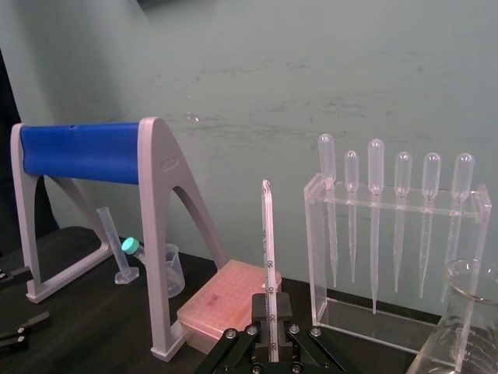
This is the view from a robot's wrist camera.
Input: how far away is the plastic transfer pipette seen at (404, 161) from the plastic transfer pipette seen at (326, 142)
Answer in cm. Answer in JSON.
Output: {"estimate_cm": 7.1}
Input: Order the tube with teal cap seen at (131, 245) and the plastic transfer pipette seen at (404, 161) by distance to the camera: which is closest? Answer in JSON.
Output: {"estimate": "plastic transfer pipette"}
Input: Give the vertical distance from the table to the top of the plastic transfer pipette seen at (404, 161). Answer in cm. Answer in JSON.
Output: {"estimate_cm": 21.7}
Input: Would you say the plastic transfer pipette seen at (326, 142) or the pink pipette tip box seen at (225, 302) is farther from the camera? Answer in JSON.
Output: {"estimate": "pink pipette tip box"}
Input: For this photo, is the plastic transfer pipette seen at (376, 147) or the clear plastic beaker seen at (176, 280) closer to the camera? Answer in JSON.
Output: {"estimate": "plastic transfer pipette"}
